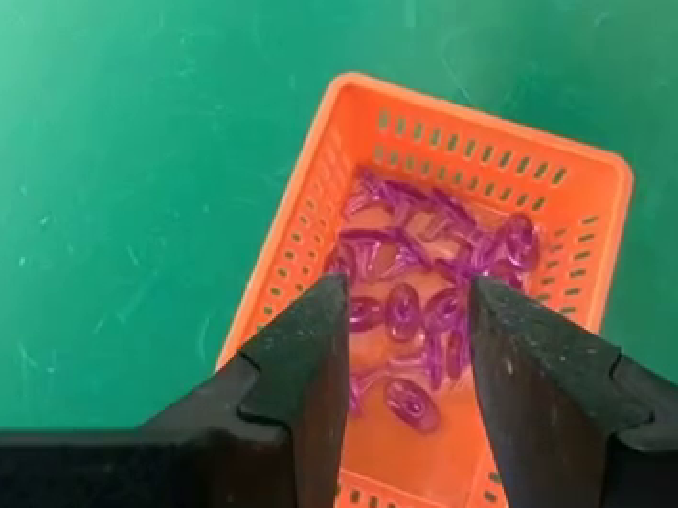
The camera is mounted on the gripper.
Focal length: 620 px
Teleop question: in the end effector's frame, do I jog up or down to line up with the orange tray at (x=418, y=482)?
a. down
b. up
a
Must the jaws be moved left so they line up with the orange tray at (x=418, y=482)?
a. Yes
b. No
b
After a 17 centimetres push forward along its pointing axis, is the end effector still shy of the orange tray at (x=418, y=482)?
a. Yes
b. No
b
